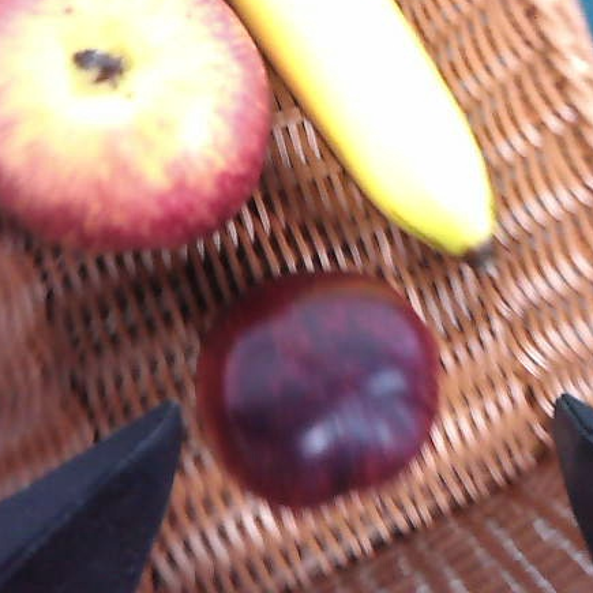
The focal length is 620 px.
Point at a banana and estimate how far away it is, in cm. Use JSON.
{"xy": [315, 6], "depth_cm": 16.4}
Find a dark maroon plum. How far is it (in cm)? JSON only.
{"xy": [319, 389], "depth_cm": 13.4}
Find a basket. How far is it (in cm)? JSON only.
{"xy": [55, 344], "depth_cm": 17.7}
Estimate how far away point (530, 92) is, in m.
0.17
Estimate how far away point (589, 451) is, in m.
0.10
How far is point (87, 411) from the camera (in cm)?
17.9
